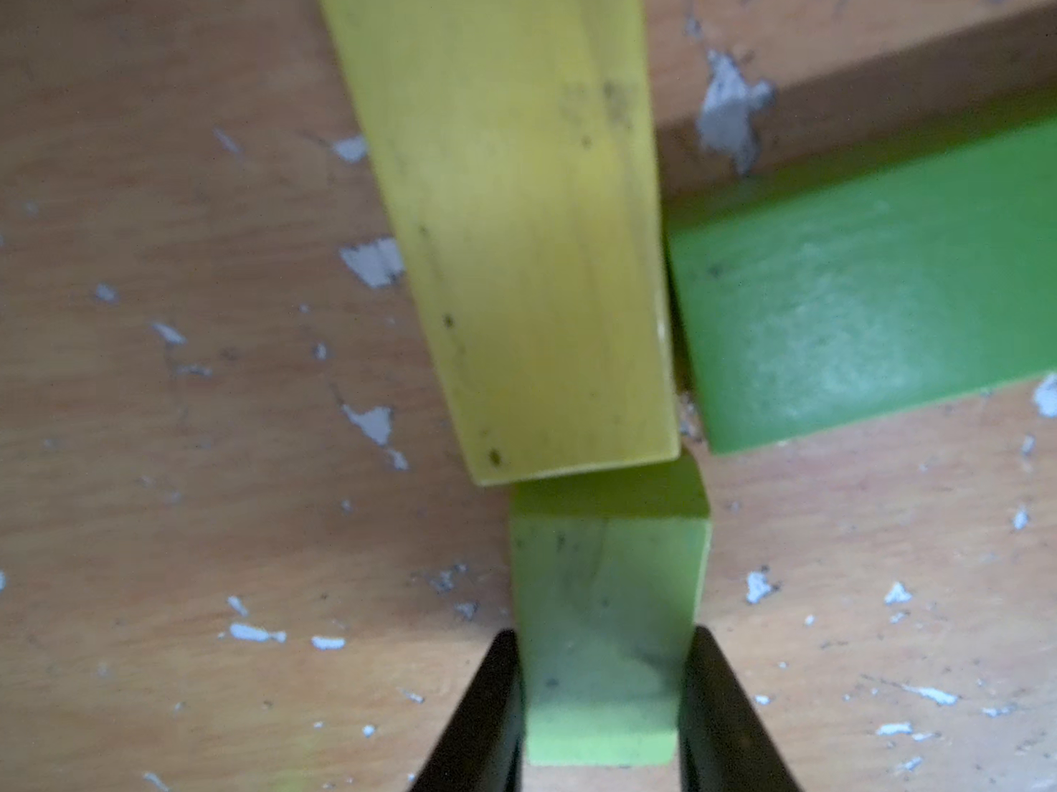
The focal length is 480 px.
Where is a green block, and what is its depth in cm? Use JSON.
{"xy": [613, 531], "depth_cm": 7.0}
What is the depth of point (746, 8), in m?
0.053
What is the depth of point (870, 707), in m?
0.113
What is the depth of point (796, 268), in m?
0.053
